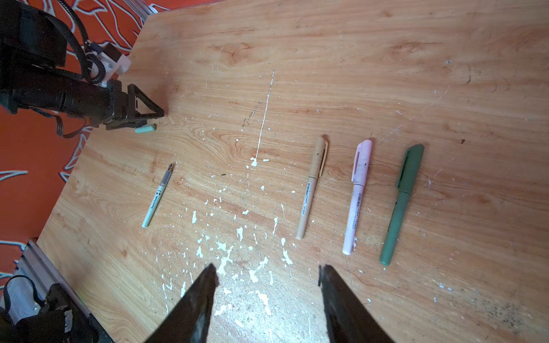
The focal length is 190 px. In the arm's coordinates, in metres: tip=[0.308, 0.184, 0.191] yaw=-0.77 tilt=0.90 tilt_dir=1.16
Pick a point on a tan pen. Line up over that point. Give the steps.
Tan pen: pixel (319, 155)
Spot straight below the gripper: (321, 254)
Offset right in the image ≈ 0.011 m
Offset up in the image ≈ 0.125 m
Image right, in the arm's axes = (cos(yaw), sin(yaw)) = (cos(-0.77), sin(-0.77)) = (0.718, -0.696)
Image up, in the arm's axes = (-sin(yaw), cos(yaw)) = (0.696, 0.718)
Move = offset right × image right + offset up × image up = 0.011 × (0.718, -0.696) + 0.125 × (0.696, 0.718) = (0.095, 0.082) m
New position = tip + move = (0.308, 0.184) + (0.095, 0.082) = (0.403, 0.266) m
Distance to move = √(0.095² + 0.082²) = 0.125 m
Lined up already (within 0.02 m)? 0.125 ≥ 0.02, so no
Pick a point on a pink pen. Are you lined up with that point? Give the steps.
Pink pen: pixel (364, 147)
Spot straight below the gripper: (321, 254)
Offset right in the image ≈ 0.070 m
Offset up in the image ≈ 0.123 m
Image right, in the arm's axes = (cos(yaw), sin(yaw)) = (cos(-0.77), sin(-0.77)) = (0.718, -0.696)
Image up, in the arm's axes = (-sin(yaw), cos(yaw)) = (0.696, 0.718)
Move = offset right × image right + offset up × image up = 0.070 × (0.718, -0.696) + 0.123 × (0.696, 0.718) = (0.136, 0.040) m
New position = tip + move = (0.308, 0.184) + (0.136, 0.040) = (0.444, 0.224) m
Distance to move = √(0.136² + 0.040²) = 0.142 m
Lined up (within 0.02 m)? 0.142 ≥ 0.02, so no
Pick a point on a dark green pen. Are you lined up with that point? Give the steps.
Dark green pen: pixel (414, 153)
Spot straight below the gripper: (321, 254)
Offset right in the image ≈ 0.123 m
Offset up in the image ≈ 0.106 m
Image right, in the arm's axes = (cos(yaw), sin(yaw)) = (cos(-0.77), sin(-0.77)) = (0.718, -0.696)
Image up, in the arm's axes = (-sin(yaw), cos(yaw)) = (0.696, 0.718)
Move = offset right × image right + offset up × image up = 0.123 × (0.718, -0.696) + 0.106 × (0.696, 0.718) = (0.162, -0.009) m
New position = tip + move = (0.308, 0.184) + (0.162, -0.009) = (0.470, 0.175) m
Distance to move = √(0.162² + (-0.009)²) = 0.162 m
Lined up (within 0.02 m)? 0.162 ≥ 0.02, so no
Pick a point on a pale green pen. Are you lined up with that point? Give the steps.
Pale green pen: pixel (168, 172)
Spot straight below the gripper: (321, 254)
Offset right in the image ≈ -0.282 m
Offset up in the image ≈ 0.139 m
Image right, in the arm's axes = (cos(yaw), sin(yaw)) = (cos(-0.77), sin(-0.77)) = (0.718, -0.696)
Image up, in the arm's axes = (-sin(yaw), cos(yaw)) = (0.696, 0.718)
Move = offset right × image right + offset up × image up = -0.282 × (0.718, -0.696) + 0.139 × (0.696, 0.718) = (-0.106, 0.296) m
New position = tip + move = (0.308, 0.184) + (-0.106, 0.296) = (0.202, 0.480) m
Distance to move = √((-0.106)² + 0.296²) = 0.314 m
Lined up (within 0.02 m)? 0.314 ≥ 0.02, so no
